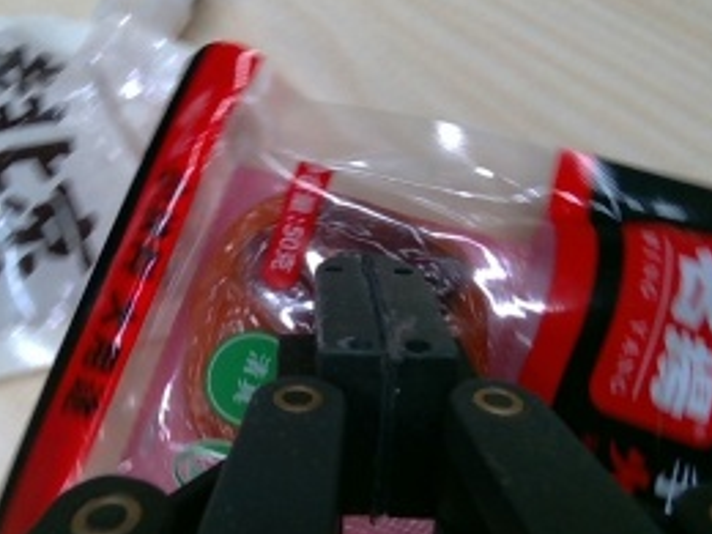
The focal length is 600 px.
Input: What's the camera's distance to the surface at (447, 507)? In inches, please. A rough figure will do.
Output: 3 inches
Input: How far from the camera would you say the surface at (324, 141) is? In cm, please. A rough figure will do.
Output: 13 centimeters
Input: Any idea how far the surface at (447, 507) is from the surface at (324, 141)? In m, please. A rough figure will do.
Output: 0.08 meters
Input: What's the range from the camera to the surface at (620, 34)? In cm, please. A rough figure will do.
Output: 16 centimeters
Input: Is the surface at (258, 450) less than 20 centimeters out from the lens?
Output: Yes
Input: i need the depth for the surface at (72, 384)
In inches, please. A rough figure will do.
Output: 5 inches
